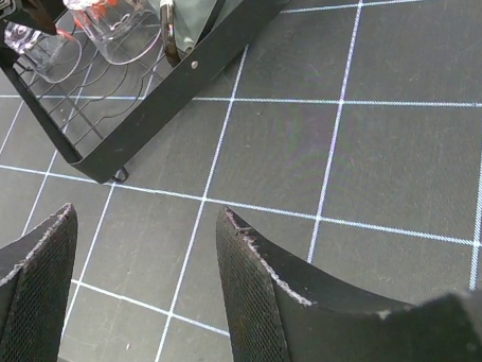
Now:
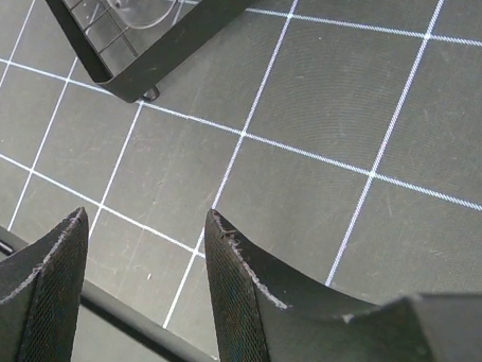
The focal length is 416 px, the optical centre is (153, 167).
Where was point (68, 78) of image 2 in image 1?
[47, 171]
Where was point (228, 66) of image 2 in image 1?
[185, 144]
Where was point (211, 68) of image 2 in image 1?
[171, 148]
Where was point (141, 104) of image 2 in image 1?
[113, 186]
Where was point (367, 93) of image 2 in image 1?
[302, 152]
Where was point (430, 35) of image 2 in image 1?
[343, 101]
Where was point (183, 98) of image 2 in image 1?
[150, 175]
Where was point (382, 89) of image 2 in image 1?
[314, 147]
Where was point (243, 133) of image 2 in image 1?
[203, 198]
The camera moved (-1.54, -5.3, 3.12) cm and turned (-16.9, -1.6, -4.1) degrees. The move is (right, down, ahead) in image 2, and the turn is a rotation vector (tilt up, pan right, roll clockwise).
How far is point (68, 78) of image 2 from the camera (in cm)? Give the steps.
Match in image 1: (47, 171)
Lens distortion: small
Corrected for the turn = (47, 171) rotated by (16.9, 1.6, 4.1) degrees = (59, 38)
Shift in y = 38 − 78 = -40 px
Pixels from centre = 38 − 167 = -129 px
Depth = (focal length × move down − pixels from centre × move ahead) ÷ shift = (416 × (-5.3) − (-129) × 3.12) ÷ (-40) = (-2204.8 − (-402.48)) ÷ (-40) = -1802.32 ÷ (-40) = 45.1 cm
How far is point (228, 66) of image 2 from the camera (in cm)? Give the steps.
Match in image 1: (185, 144)
Lens distortion: small
Corrected for the turn = (185, 144) rotated by (16.9, 1.6, 4.1) degrees = (205, 18)
Shift in y = 18 − 66 = -48 px
Pixels from centre = 18 − 167 = -149 px
Depth = (focal length × move down − pixels from centre × move ahead) ÷ shift = (416 × (-5.3) − (-149) × 3.12) ÷ (-48) = (-2204.8 − (-464.88)) ÷ (-48) = -1739.92 ÷ (-48) = 36.2 cm
